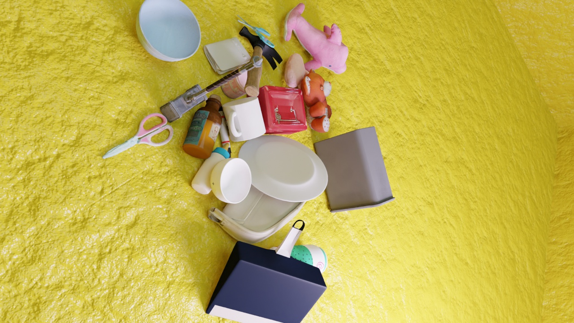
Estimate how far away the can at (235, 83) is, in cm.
106.4
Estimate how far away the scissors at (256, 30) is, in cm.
115.6
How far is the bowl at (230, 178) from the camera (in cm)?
95.4
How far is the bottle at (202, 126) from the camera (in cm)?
98.4
